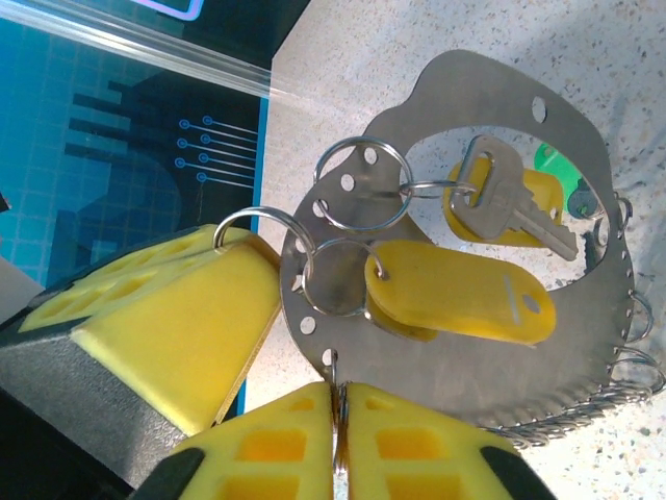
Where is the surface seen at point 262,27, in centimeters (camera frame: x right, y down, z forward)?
(-11.9, -37.7, 67.3)

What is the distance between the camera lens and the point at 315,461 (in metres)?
0.06

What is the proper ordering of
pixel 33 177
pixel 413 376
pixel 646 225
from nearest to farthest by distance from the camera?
1. pixel 413 376
2. pixel 646 225
3. pixel 33 177

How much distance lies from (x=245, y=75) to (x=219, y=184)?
0.22m

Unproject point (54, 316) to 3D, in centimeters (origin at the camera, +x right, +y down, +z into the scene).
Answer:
(-6.3, 1.4, 9.0)

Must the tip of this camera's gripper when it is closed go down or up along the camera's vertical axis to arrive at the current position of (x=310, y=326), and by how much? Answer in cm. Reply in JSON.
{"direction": "up", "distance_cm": 1.8}

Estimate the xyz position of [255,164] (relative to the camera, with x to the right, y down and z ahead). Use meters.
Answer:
(-0.152, -0.174, 0.785)

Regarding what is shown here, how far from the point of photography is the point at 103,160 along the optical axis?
65.5 cm

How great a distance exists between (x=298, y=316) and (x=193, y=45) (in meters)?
0.78

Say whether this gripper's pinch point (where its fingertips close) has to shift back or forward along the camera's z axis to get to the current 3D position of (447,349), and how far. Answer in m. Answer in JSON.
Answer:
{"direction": "forward", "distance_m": 0.023}

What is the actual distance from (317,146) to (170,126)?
1.148ft

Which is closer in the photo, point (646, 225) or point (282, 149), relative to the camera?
point (646, 225)

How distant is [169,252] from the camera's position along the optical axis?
105 mm

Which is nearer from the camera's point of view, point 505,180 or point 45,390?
point 45,390

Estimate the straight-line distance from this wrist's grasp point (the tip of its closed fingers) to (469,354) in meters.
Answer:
0.05

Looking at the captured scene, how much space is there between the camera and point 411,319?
0.293 ft

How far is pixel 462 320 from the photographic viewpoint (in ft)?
0.30

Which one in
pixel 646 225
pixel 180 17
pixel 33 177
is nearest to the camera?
pixel 646 225

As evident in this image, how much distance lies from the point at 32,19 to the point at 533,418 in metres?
0.83

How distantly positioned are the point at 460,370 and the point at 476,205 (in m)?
0.05

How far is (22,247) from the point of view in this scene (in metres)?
0.59

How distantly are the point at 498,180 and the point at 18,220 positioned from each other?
0.70 metres

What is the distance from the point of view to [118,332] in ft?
0.25

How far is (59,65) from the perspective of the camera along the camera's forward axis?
2.112 ft

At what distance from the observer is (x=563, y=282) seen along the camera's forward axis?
209 millimetres

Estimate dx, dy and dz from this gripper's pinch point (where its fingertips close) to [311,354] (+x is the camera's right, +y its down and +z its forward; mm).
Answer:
(-7, -12, 1)

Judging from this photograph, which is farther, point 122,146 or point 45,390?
point 122,146
